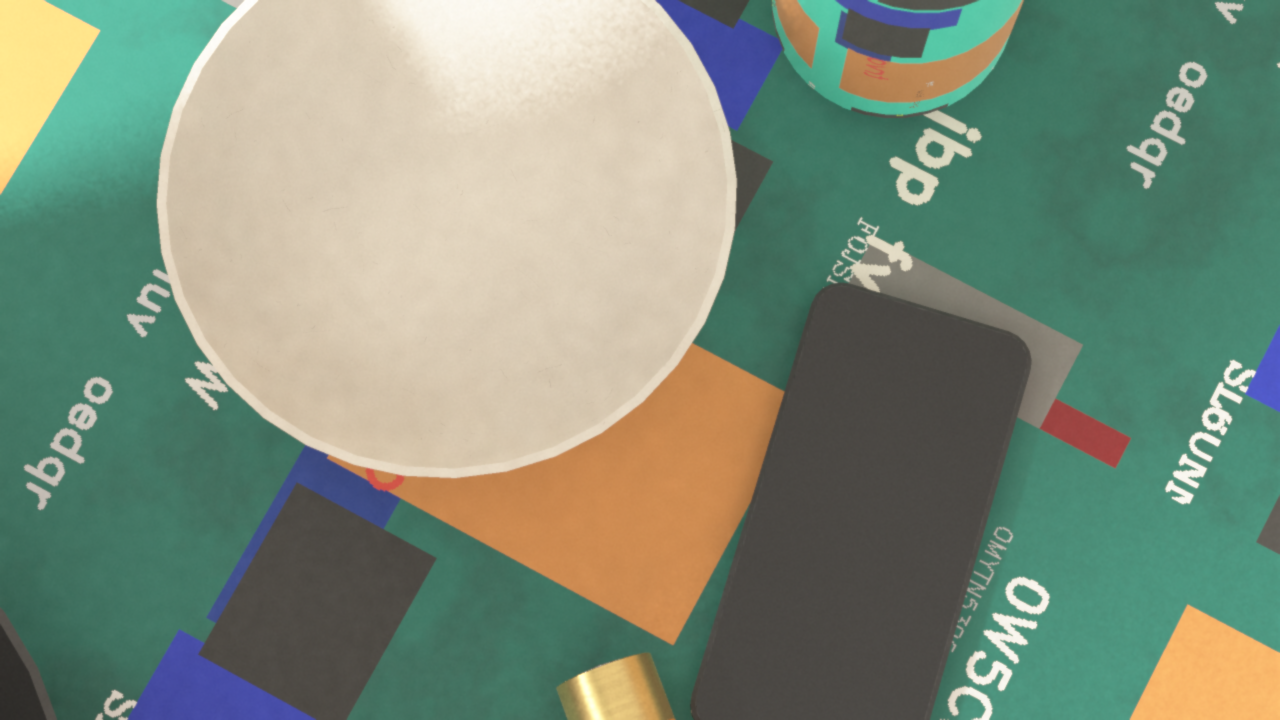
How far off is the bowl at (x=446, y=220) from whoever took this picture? 97.7 cm
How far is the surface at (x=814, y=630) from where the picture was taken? 94.4 cm
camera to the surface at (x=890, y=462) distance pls 95.6 cm
